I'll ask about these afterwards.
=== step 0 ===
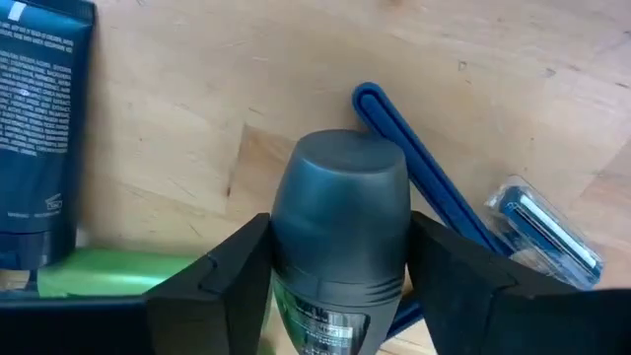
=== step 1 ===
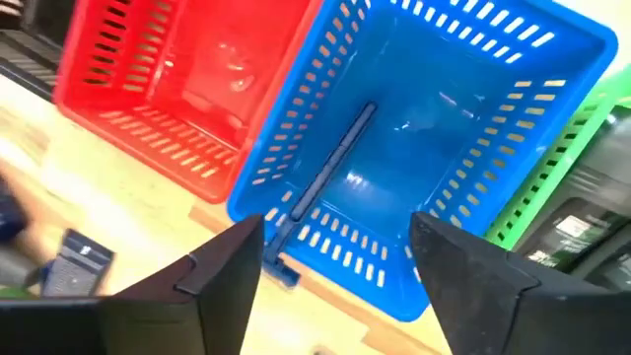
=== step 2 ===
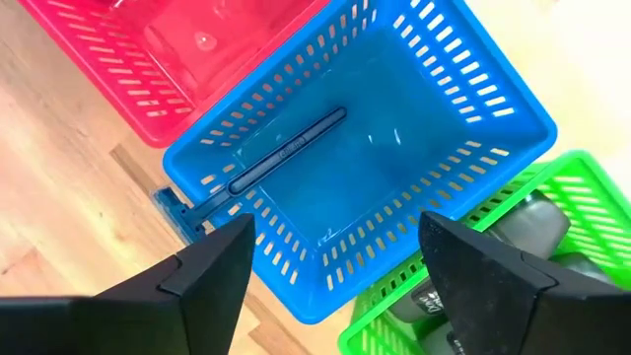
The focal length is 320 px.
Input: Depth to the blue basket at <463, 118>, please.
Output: Approximately 19 centimeters
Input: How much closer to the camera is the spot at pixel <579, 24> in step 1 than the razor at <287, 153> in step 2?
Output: 5 centimeters
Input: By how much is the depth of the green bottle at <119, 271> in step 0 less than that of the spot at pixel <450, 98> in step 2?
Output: 6 centimeters
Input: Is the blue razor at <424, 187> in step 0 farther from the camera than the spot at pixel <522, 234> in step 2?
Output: Nope
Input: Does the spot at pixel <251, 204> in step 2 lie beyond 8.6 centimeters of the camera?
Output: Yep
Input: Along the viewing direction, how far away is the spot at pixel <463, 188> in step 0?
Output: Approximately 12 centimeters
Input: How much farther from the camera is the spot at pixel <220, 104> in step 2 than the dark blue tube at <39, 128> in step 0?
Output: 3 centimeters
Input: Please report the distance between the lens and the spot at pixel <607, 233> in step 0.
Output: Approximately 12 centimeters
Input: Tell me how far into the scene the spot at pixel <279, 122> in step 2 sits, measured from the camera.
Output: Approximately 20 centimeters
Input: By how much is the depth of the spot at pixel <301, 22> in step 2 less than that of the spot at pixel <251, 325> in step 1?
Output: 10 centimeters
